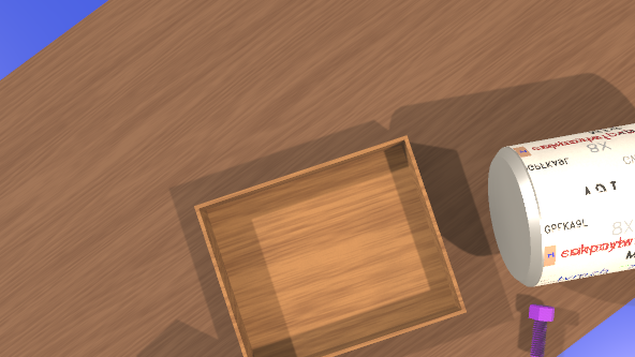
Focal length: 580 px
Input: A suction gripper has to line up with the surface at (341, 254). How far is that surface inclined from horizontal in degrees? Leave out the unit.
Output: 0
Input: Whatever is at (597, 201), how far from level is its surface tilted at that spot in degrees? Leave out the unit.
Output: 2
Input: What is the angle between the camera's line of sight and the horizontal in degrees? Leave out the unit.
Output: 84
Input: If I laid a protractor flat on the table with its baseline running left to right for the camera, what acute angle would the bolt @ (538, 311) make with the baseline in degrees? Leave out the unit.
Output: 83
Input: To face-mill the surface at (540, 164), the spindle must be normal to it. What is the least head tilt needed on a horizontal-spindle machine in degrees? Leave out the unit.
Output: 51
